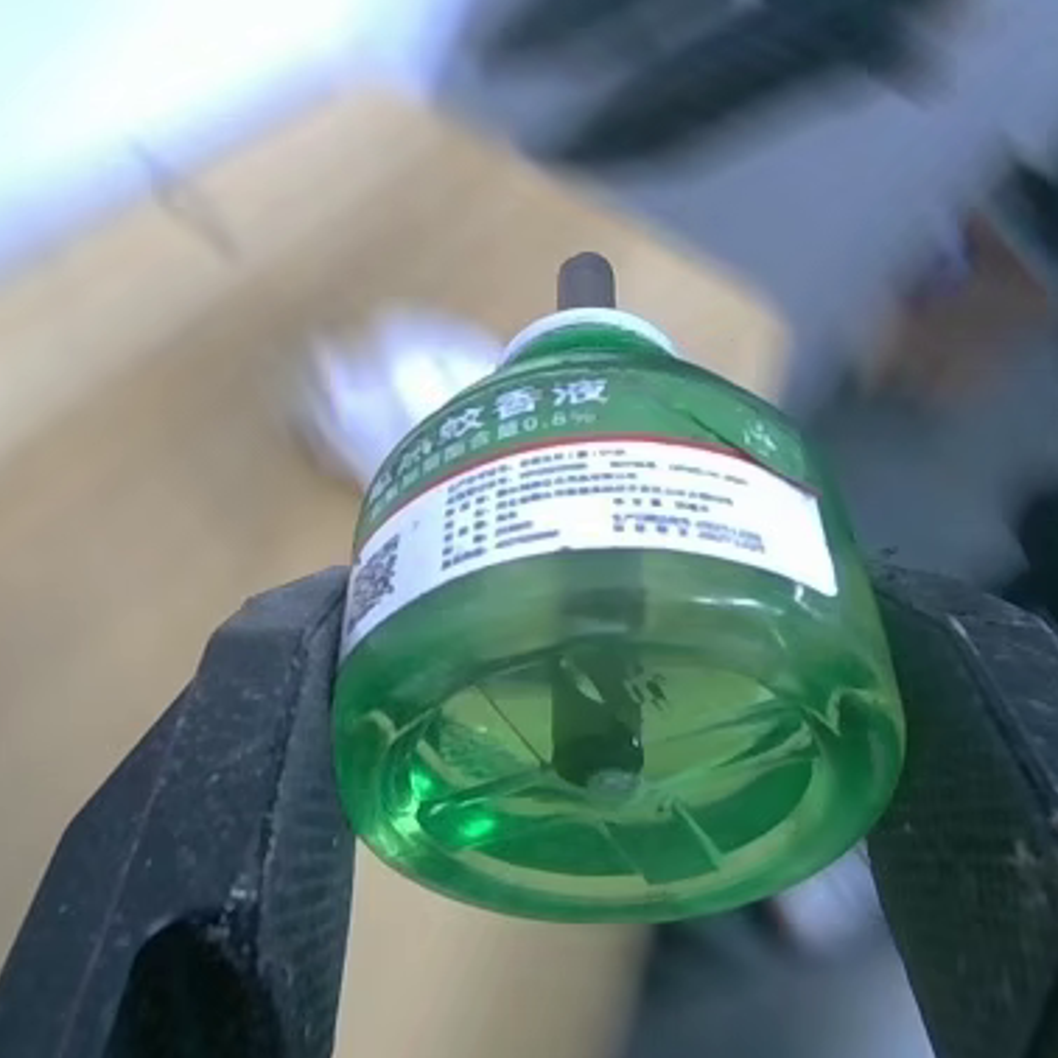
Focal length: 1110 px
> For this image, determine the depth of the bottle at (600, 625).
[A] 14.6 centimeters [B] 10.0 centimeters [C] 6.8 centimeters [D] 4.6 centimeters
C
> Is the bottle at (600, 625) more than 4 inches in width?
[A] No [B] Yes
A
